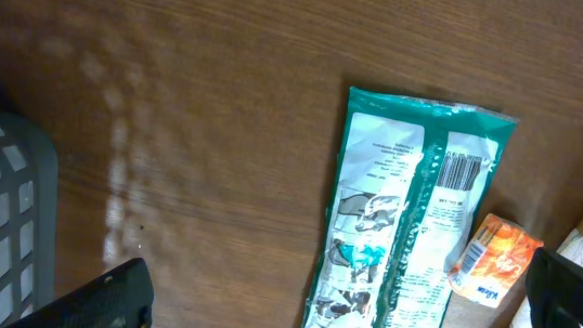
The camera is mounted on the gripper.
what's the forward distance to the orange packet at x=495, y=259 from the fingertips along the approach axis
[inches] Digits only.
6.2

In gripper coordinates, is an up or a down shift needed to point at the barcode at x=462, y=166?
down

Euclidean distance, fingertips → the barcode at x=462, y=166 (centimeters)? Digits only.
22.4

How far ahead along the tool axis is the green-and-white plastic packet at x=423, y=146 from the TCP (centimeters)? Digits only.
18.5

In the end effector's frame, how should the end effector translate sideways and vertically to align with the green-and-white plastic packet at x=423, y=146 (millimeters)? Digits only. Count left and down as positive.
[-73, 47]

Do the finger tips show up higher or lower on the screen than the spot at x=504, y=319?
higher

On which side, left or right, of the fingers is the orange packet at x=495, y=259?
right

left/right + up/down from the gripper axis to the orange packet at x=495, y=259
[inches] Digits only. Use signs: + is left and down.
[-5.5, 5.5]

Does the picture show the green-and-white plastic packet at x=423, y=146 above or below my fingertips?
above

